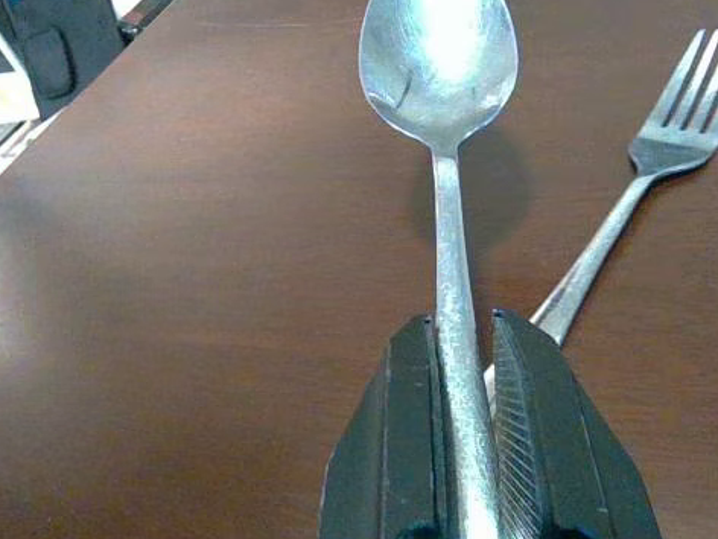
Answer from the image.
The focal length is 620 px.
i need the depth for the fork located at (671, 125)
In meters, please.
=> 0.169
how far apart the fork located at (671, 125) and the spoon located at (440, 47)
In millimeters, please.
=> 74
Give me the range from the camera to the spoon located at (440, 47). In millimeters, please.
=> 145
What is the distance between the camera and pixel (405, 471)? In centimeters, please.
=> 7.1
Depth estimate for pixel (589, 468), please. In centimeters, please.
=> 7.1
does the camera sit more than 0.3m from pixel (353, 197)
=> no
